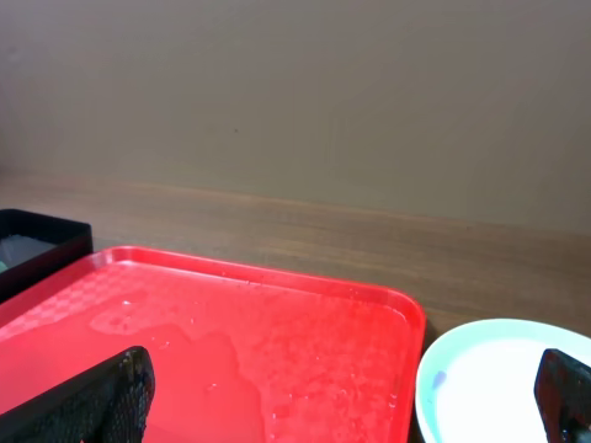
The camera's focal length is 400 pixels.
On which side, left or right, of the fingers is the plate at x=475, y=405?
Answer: The plate at x=475, y=405? right.
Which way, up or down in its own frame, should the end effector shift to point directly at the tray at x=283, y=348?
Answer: The gripper should go down.
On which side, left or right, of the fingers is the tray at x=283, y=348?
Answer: The tray at x=283, y=348? left.
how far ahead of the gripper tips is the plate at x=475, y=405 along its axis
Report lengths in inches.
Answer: Estimated 5.6 in.
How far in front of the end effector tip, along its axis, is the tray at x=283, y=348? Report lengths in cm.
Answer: The tray at x=283, y=348: 20.1 cm.
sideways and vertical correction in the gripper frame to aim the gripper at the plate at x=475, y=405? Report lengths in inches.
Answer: Move 3.8 in right and 7.1 in down.
